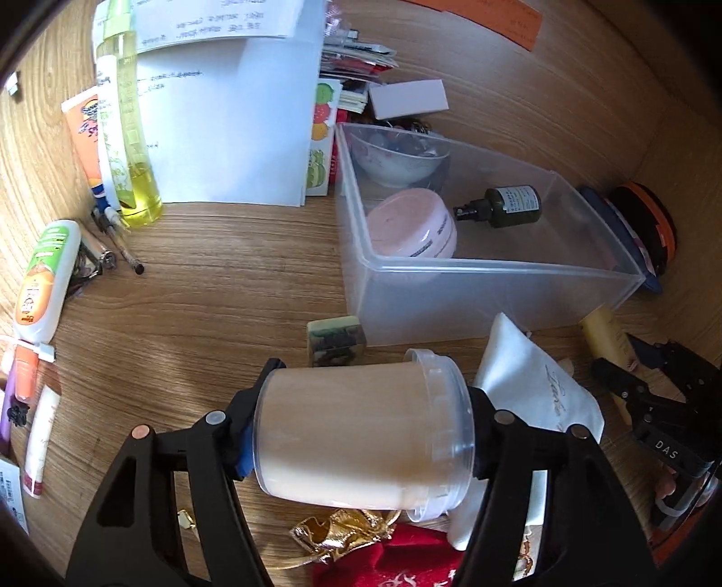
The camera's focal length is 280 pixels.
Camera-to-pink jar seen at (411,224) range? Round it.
15 cm.
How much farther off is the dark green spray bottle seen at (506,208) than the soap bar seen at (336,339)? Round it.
10 cm.
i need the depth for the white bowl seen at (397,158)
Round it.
22 cm.
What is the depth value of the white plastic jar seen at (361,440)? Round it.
7 cm.
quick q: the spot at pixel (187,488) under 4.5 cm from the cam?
Nope.
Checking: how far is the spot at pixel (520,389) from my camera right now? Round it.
10 cm.
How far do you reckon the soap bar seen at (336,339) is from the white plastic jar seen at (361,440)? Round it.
6 cm.
